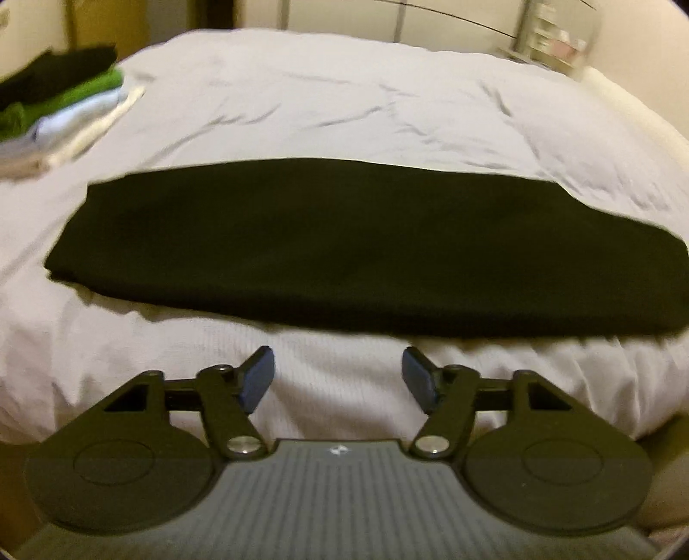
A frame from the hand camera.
What distance separates the folded black garment @ 344,250 from the camera, in cm? Roughly is fine. Don't use digits.
=> twenty-five centimetres
What's the camera depth reading for pixel 413,132, in cm? Roughly is fine. Don't use digits.
=> fifty centimetres
Camera distance of pixel 330,392, in cm? Roughly is fine. Don't use digits.
=> nineteen centimetres
As seen in the photo, which lies farther from the camera: pixel 546,423 or pixel 376,227?
=> pixel 376,227
am i right that pixel 181,396 is further from camera than pixel 315,297
(Y/N)
=> N
Please estimate how far the folded black garment @ 344,250 lies from pixel 383,138. (Unit: cm) Roughly is fine. Don't use digits.
=> thirty centimetres
